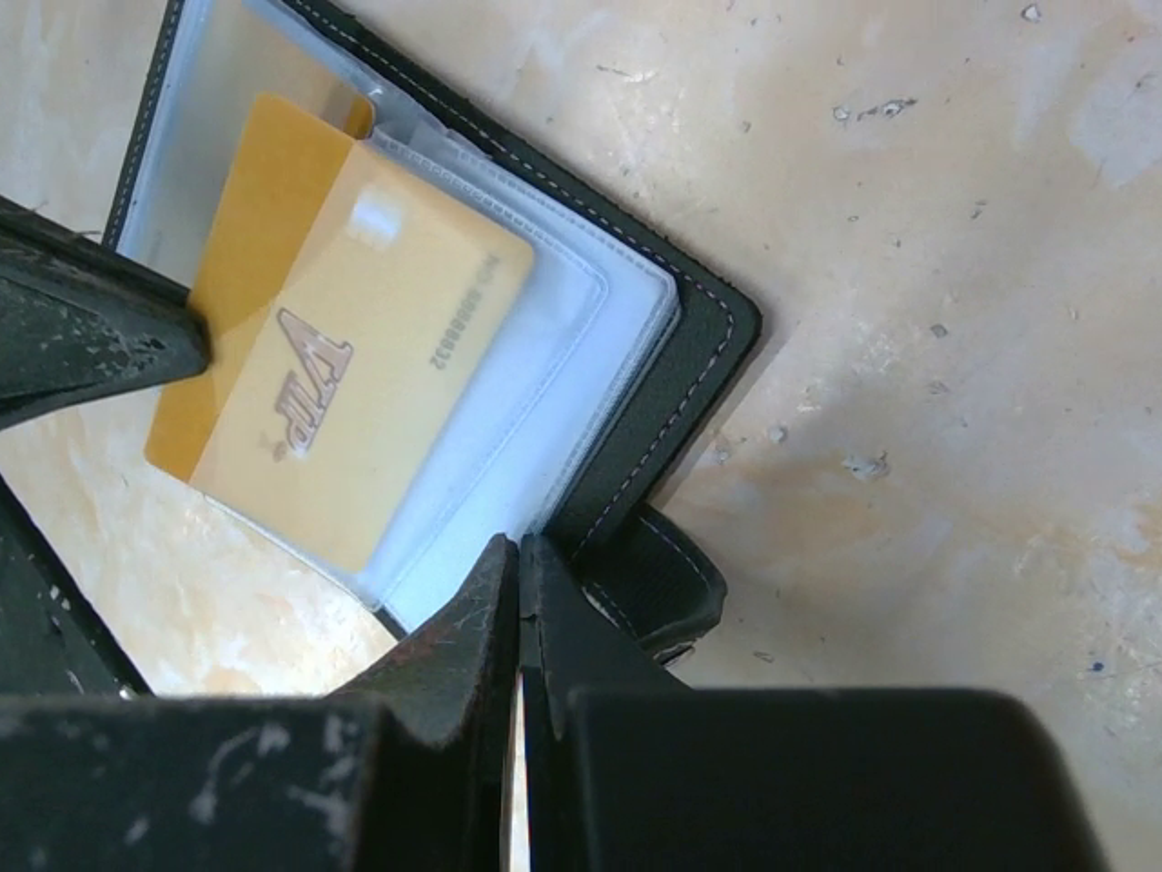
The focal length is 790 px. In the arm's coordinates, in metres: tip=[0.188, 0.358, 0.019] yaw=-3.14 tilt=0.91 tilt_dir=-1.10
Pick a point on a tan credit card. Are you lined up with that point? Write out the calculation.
Tan credit card: pixel (362, 277)
Where the gripper would land if lowered straight down: (545, 542)
Offset right in the picture ≈ -0.023 m
Offset up in the picture ≈ 0.051 m
Picture right, in the arm's axes = (cos(yaw), sin(yaw)) = (cos(-3.14), sin(-3.14)) = (-1.000, -0.002)
Picture up, in the arm's axes = (-sin(yaw), cos(yaw)) = (0.002, -1.000)
Move = offset right × picture right + offset up × picture up = -0.023 × (-1.000, -0.002) + 0.051 × (0.002, -1.000) = (0.023, -0.051) m
Goal = tip + move = (0.188, 0.358) + (0.023, -0.051) = (0.211, 0.307) m
Length of the move = √(0.023² + (-0.051)²) = 0.056 m
Lined up (within 0.02 m)? 0.056 ≥ 0.02, so no
